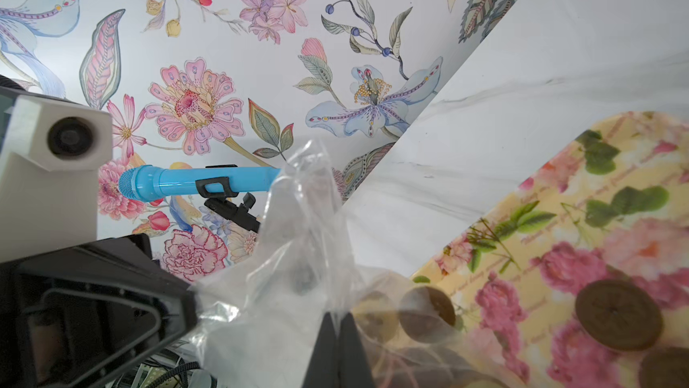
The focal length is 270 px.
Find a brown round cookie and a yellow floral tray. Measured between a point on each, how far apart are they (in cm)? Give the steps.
Brown round cookie: at (617, 311), depth ≈ 13.5 cm
Yellow floral tray: at (622, 210), depth ≈ 15.6 cm
Gap across the image ≈ 5.1 cm
Depth gap = 15.6 − 13.5 = 2.1 cm
Total distance = √(gap across the image² + depth gap²) = √(5.1² + 2.1²) = 5.5 cm
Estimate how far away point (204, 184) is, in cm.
35.7
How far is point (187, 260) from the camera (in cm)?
57.5
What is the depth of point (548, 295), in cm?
16.3
